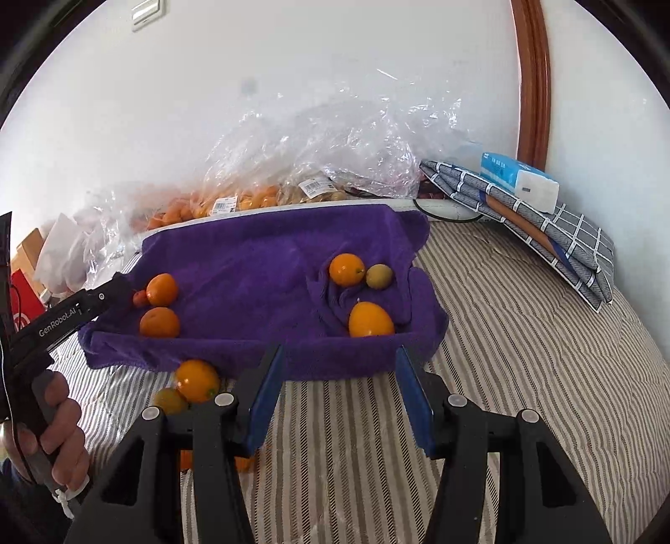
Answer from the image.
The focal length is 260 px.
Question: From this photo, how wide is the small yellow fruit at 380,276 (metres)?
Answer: 0.024

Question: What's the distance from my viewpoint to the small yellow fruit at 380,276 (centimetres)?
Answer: 22.7

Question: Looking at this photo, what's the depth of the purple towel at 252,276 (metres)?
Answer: 0.265

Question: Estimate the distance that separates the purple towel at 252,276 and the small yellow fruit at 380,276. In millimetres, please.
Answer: 135

